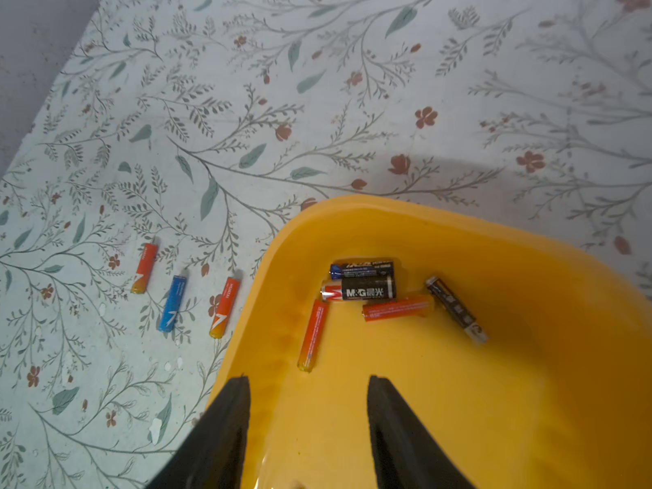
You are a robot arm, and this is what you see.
Measured from the camera, the point at <99, 313> is 248 millimetres away.
Comparing the point at <67, 137> and the point at <367, 81>, the more distant object is the point at <67, 137>.
The range from the camera to the point at <448, 440> is 162 millimetres.
A string stretched from the point at <304, 150> to the point at <367, 81> would measure 77 millimetres.
